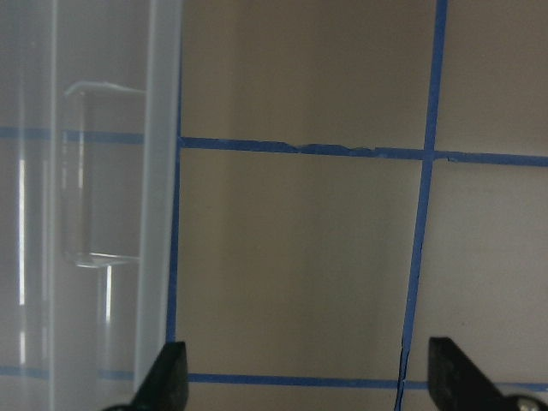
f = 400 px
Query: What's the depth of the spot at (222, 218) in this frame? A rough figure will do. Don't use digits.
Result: Fifteen inches.
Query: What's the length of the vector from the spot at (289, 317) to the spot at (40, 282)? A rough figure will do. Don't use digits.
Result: Ten inches.
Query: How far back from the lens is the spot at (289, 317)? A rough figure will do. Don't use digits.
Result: Sixteen inches.
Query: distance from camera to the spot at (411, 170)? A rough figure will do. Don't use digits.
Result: Fifteen inches.
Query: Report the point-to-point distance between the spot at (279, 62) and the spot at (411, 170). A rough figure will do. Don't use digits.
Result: Six inches.
